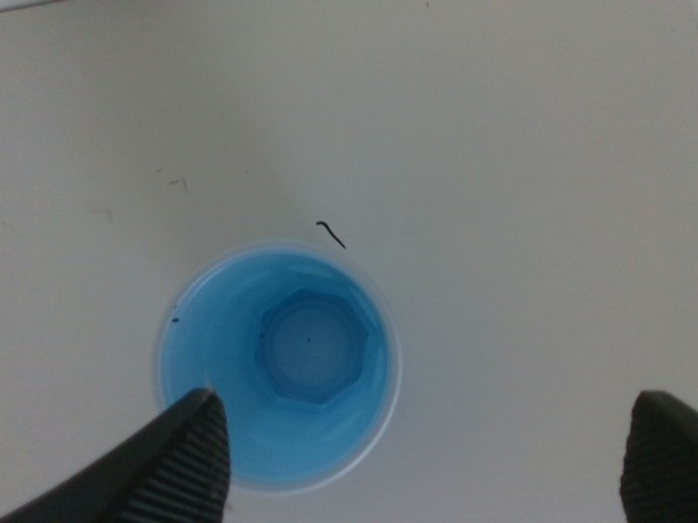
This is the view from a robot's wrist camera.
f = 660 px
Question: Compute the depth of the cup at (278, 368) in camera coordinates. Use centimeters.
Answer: 28.2 centimeters from the camera.

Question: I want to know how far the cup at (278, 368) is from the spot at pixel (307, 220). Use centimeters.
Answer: Around 6.4 centimeters.

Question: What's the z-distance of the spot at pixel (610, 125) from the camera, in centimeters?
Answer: Estimated at 28.0 centimeters.

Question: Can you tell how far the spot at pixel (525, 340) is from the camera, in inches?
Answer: 10.9 inches, roughly.

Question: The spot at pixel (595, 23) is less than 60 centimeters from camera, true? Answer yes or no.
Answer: yes

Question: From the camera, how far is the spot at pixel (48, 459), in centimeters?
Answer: It's roughly 28.5 centimeters from the lens.

